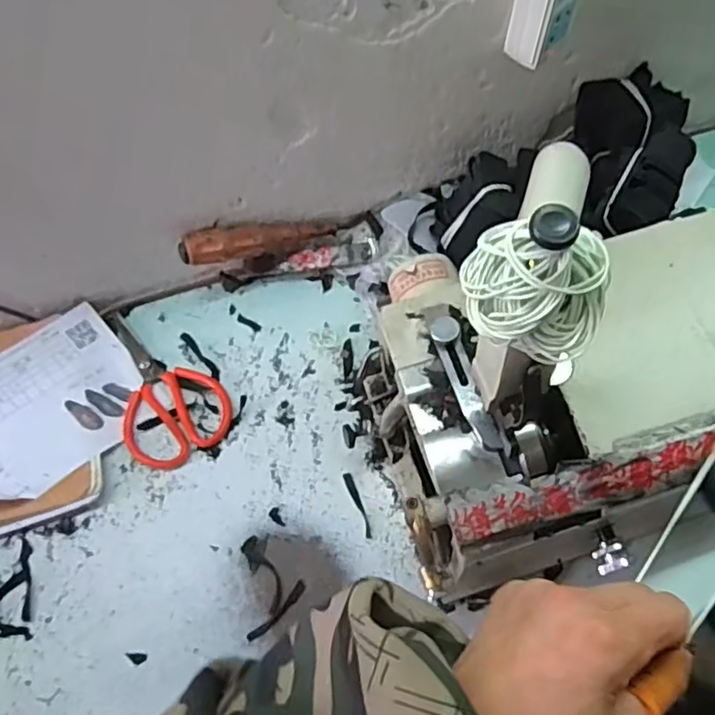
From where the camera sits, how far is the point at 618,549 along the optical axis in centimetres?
51.7

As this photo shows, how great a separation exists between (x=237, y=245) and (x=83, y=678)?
1.411 ft

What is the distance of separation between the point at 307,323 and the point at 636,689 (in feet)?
1.712

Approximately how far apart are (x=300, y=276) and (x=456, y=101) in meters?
0.241

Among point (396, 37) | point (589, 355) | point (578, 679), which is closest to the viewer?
point (578, 679)

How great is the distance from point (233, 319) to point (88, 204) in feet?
0.566

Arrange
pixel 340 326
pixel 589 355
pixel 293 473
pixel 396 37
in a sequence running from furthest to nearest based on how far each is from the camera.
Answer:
pixel 340 326 > pixel 293 473 > pixel 396 37 > pixel 589 355

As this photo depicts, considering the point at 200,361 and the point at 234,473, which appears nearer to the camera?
the point at 234,473

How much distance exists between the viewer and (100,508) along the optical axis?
63.9 centimetres

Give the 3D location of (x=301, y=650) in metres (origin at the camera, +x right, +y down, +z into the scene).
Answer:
(-0.028, 0.151, 0.316)

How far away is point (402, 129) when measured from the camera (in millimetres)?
640

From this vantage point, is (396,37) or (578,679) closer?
(578,679)

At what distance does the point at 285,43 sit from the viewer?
531mm

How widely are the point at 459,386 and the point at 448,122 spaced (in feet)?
0.976

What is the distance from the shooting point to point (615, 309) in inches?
20.41

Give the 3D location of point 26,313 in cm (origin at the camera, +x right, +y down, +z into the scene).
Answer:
(-33.8, -4.0, 70.9)

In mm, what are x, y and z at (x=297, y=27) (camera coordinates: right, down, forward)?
(-42, -246, 525)

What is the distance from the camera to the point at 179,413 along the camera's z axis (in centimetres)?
67.4

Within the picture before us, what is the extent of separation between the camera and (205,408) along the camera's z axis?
0.675 m

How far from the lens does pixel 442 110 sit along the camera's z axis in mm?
637

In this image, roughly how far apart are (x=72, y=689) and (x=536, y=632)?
0.485 meters

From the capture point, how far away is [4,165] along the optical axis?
2.071 feet

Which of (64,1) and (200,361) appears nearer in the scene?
(64,1)
